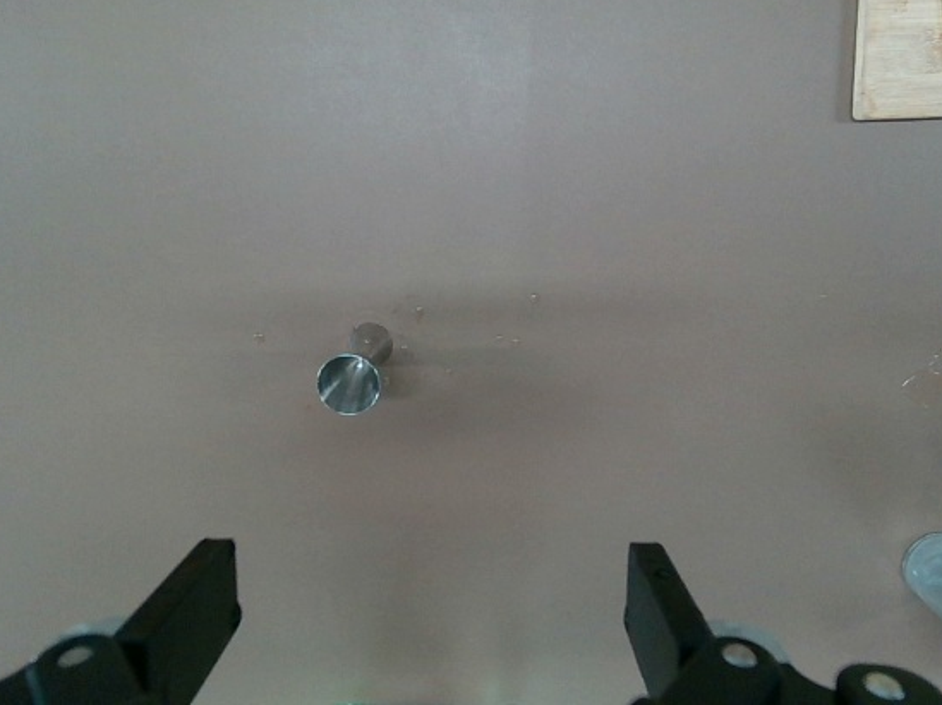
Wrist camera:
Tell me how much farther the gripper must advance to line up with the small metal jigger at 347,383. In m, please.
0.343m.
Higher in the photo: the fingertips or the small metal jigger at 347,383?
The small metal jigger at 347,383.
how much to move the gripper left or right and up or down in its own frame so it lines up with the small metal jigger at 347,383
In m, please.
0.090m left and 0.031m down.
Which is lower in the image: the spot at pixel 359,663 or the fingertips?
The spot at pixel 359,663.
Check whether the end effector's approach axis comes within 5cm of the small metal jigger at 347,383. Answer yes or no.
No
